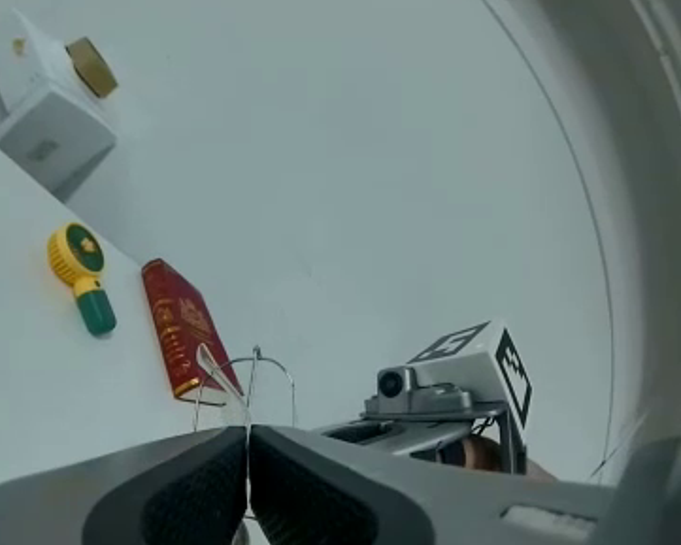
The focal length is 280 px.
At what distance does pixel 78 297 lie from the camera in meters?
0.23

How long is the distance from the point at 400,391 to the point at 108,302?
324 mm

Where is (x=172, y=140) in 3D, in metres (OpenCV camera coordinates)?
(-0.401, -0.345, 0.596)

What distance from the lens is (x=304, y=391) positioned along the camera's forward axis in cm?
74.4

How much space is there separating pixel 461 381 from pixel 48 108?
0.69 meters

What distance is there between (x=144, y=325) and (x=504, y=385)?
0.46 metres

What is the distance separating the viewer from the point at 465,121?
842 mm

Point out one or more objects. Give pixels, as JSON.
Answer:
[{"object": "glasses", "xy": [231, 372]}]

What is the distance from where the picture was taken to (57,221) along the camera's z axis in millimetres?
266

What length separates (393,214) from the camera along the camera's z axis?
78.4 cm

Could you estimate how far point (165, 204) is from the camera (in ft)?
1.98

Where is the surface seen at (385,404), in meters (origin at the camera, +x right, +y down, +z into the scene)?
(0.035, 0.093, 0.199)

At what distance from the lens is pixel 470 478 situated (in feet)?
0.20

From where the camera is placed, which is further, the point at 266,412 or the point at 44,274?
the point at 266,412

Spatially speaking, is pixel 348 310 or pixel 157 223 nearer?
pixel 157 223

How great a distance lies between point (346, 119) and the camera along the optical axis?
0.73 metres

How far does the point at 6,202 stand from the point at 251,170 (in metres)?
0.54

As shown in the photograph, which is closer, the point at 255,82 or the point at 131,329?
the point at 131,329
